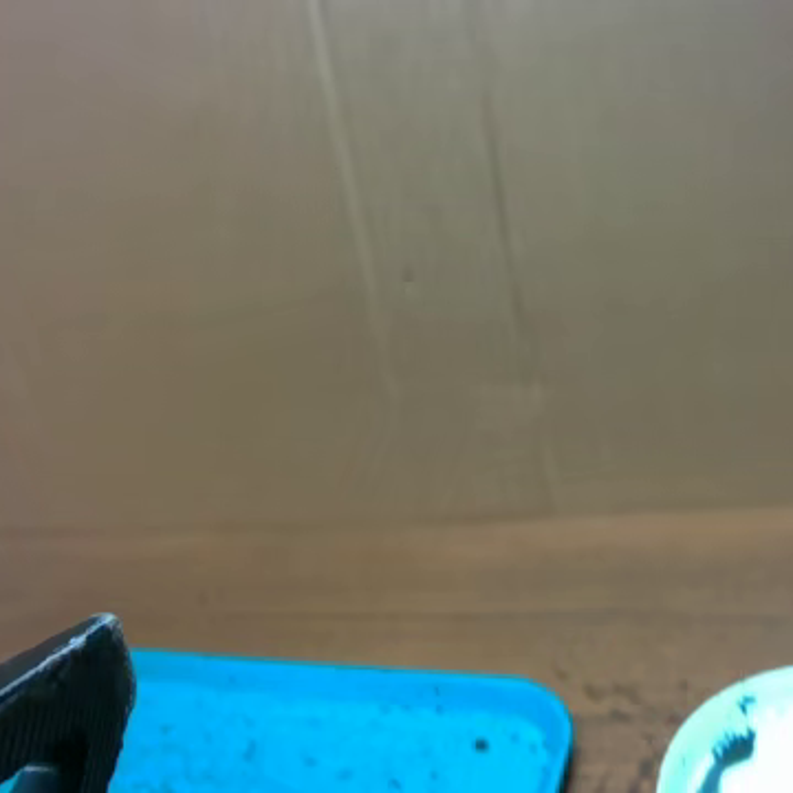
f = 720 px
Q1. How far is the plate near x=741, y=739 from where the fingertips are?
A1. roughly 31 centimetres

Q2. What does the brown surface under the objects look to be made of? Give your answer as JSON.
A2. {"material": "wood or a wood-look finish"}

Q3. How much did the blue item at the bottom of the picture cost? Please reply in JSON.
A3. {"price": null, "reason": "The photo doesn't show what it cost."}

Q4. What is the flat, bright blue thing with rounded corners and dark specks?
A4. A blue tray.

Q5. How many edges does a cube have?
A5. Twelve edges.

